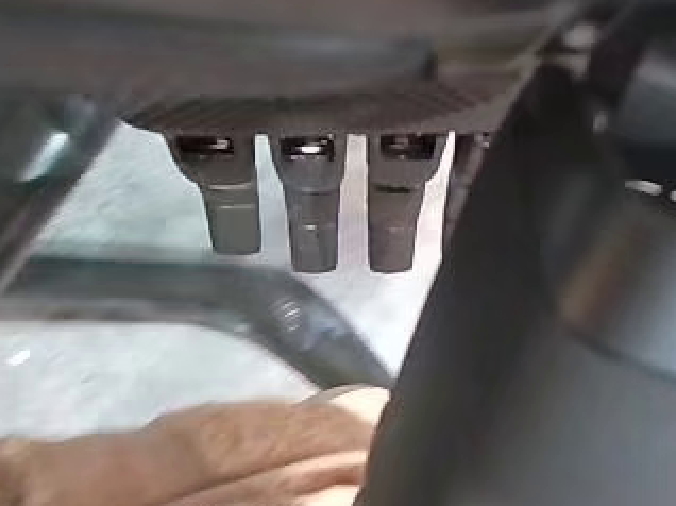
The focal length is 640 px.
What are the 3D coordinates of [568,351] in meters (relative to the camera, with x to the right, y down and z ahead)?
(0.018, 0.008, 0.050)

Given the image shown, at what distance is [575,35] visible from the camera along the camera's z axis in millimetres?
56

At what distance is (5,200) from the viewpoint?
0.280 metres

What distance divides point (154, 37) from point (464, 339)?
1.59 inches

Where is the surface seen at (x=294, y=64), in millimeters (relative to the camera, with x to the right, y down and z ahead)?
(-4, -18, 65)

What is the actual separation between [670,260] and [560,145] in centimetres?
1.3

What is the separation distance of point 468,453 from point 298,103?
0.050 m

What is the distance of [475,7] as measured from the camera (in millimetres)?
55

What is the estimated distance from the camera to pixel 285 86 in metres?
0.069

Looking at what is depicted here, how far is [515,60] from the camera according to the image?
0.204ft

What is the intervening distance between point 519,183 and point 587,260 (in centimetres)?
1.0

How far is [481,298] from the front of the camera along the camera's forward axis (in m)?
0.058

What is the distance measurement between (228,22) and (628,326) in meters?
0.042

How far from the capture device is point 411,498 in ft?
0.225

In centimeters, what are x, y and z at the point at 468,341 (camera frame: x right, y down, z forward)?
(1.2, 0.8, 6.0)

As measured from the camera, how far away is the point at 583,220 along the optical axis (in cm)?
4.9

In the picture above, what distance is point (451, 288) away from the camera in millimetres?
64

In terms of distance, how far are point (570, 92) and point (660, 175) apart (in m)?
0.010
